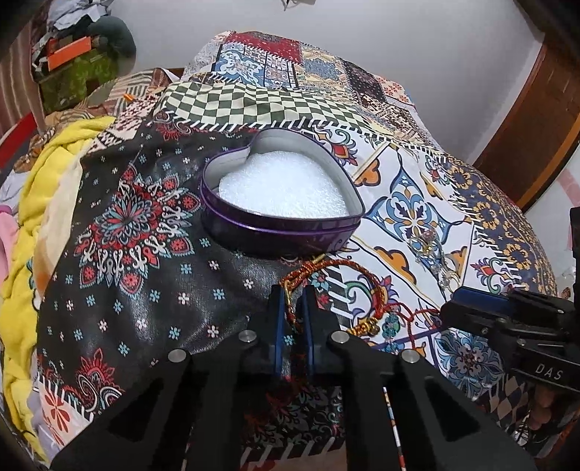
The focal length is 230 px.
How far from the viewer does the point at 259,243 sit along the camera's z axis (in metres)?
0.128

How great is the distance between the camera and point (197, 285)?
0.358 ft

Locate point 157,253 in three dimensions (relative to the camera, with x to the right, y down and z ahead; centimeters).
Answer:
(-7.5, 1.0, 11.2)

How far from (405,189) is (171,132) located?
0.228 metres

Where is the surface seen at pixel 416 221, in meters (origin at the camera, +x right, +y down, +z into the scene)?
(0.123, -0.014, 0.198)

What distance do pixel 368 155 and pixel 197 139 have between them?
163mm

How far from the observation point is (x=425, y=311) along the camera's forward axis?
139mm

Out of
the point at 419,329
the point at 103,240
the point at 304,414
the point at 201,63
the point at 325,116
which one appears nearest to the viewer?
the point at 304,414

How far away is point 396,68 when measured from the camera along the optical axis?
1.124 m

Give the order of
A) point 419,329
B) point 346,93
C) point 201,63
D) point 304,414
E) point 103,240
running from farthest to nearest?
point 346,93
point 201,63
point 419,329
point 103,240
point 304,414

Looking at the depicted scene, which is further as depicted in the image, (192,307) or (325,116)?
(325,116)

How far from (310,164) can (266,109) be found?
0.103 metres

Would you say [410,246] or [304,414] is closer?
[304,414]

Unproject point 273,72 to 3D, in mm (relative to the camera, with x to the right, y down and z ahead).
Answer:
(-44, -421, 479)

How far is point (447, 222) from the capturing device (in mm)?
208

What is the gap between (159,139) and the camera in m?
0.153

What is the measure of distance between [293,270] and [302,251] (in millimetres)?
13

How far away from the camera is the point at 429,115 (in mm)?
1407

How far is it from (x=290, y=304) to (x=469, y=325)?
12.4 cm

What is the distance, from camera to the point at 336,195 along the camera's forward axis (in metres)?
0.149

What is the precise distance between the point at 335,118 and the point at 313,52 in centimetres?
59.6

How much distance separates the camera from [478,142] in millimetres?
1529

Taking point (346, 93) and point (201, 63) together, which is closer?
point (201, 63)
